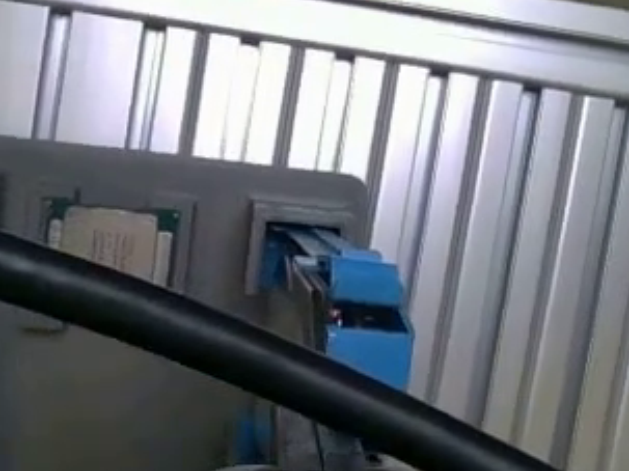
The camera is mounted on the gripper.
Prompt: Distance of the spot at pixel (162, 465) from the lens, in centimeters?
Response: 34.0

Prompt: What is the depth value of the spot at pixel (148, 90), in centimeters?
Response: 33.4

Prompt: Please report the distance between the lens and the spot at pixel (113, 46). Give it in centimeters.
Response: 33.0

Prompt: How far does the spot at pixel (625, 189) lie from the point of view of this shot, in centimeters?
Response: 35.8

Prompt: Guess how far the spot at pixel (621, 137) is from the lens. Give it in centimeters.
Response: 35.9

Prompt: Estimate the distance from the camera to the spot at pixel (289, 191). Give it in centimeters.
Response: 33.6

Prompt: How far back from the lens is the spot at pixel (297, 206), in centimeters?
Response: 33.0

